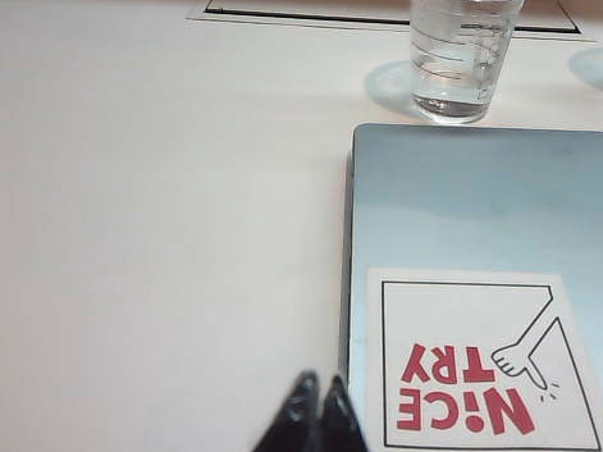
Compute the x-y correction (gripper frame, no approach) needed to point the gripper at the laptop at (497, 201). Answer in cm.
right: 7.2 and down: 9.3
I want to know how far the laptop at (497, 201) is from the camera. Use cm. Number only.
31.8
